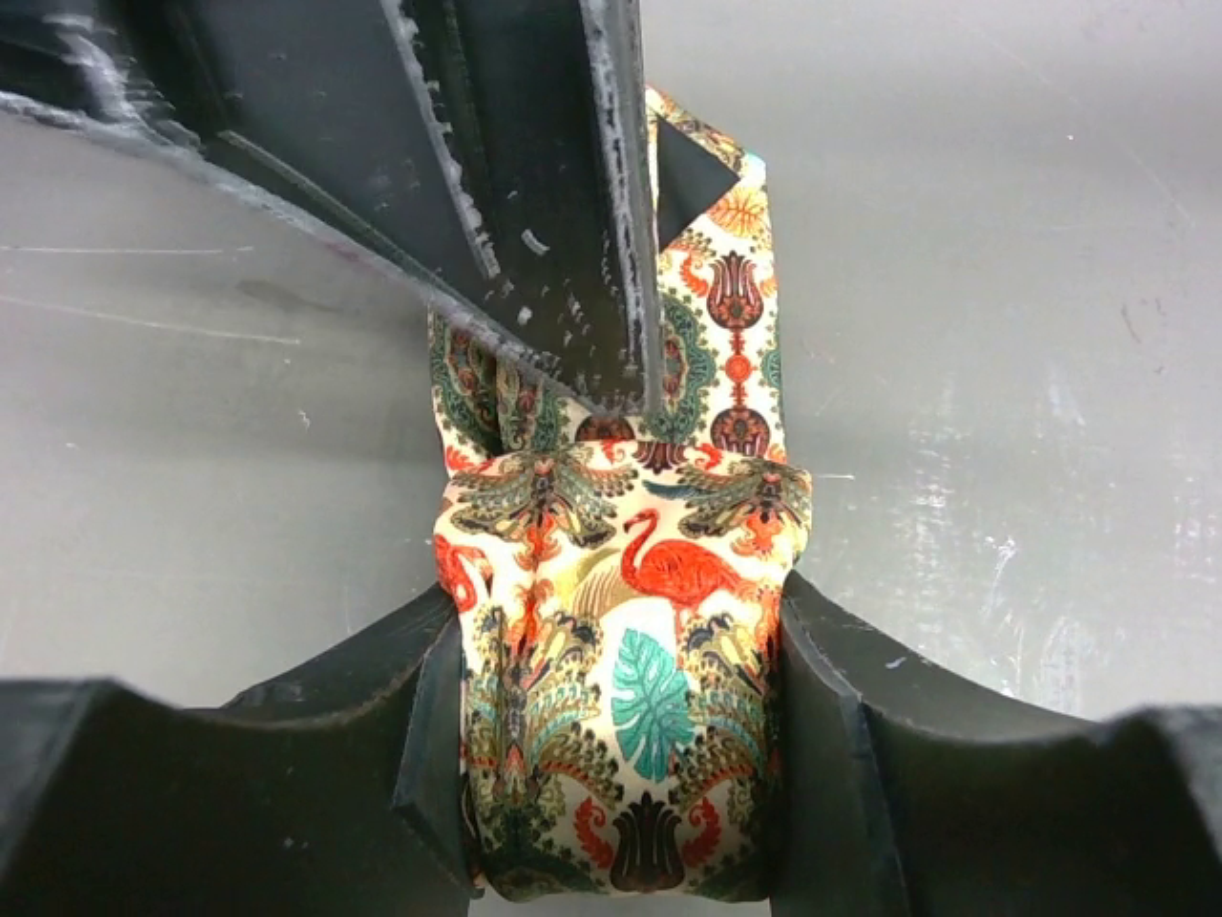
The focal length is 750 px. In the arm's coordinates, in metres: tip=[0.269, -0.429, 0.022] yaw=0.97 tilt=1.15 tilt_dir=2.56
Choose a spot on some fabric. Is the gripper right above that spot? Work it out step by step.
Fabric: at (617, 553)
Where the gripper would land: (625, 555)
Error right in the image ≈ 0.001 m
Error up in the image ≈ -0.007 m
Image right, in the arm's axes = (cos(yaw), sin(yaw)) = (cos(0.97), sin(0.97)) = (0.565, 0.825)
Image up, in the arm's axes = (-sin(yaw), cos(yaw)) = (-0.825, 0.565)
Move = error right · image right + error up · image up = 0.001 · (0.565, 0.825) + (-0.007) · (-0.825, 0.565) = (0.006, -0.003) m
Target = tip + move = (0.269, -0.429) + (0.006, -0.003) = (0.275, -0.432) m
Length of the move = √(0.006² + (-0.003)²) = 0.007 m
Lined up (within 0.02 m)? 0.007 < 0.02, so yes
